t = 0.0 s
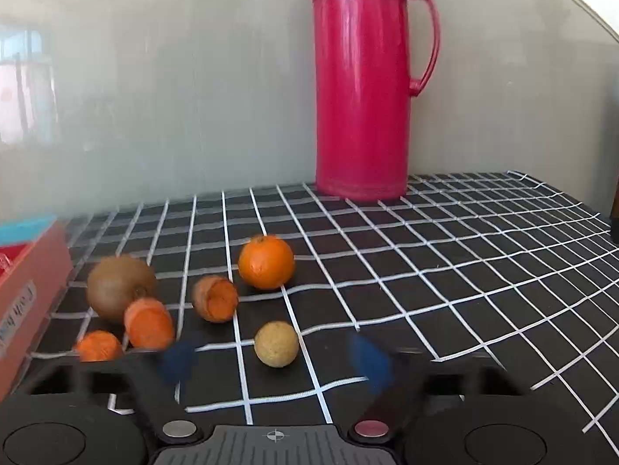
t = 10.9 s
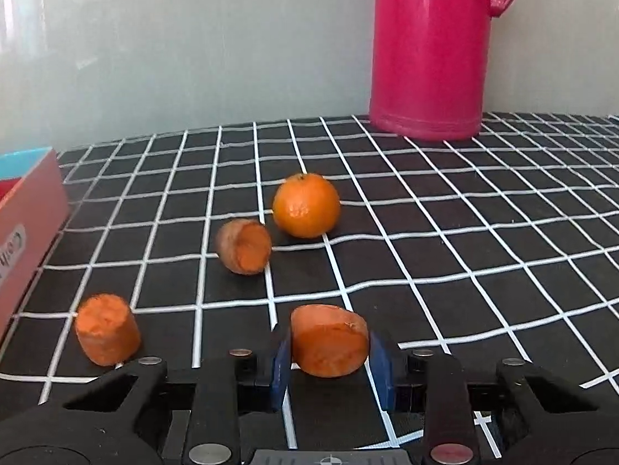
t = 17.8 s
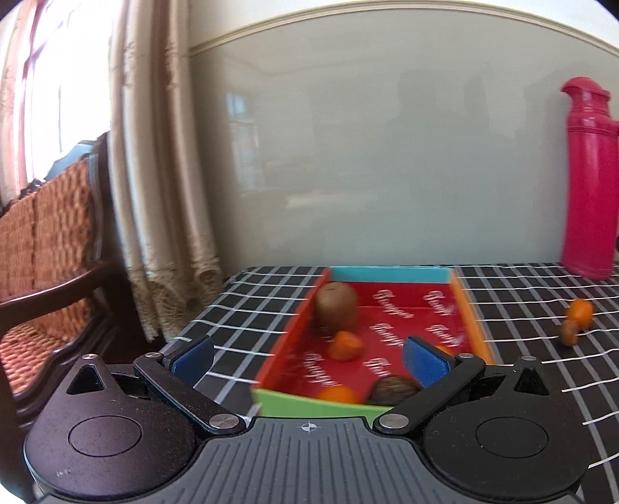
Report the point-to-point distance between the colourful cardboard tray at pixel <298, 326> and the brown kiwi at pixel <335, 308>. 0.052 meters
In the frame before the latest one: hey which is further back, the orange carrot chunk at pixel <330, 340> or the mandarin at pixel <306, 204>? the mandarin
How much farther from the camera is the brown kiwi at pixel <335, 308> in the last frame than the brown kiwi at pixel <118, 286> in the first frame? 0.105 meters
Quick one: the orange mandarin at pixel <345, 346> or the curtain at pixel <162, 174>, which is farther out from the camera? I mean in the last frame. the curtain
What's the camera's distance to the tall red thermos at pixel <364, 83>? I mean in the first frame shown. 0.346 meters
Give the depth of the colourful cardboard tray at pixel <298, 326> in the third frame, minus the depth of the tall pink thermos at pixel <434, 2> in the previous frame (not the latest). -0.085 meters
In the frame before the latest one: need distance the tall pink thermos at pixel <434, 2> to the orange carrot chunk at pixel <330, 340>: 0.356 meters
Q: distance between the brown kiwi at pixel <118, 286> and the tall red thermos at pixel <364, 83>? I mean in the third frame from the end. 0.343 meters
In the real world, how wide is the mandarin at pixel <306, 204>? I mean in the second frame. 0.042 meters
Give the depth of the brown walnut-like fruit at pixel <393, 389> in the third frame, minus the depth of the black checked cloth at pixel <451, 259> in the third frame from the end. -0.075 meters
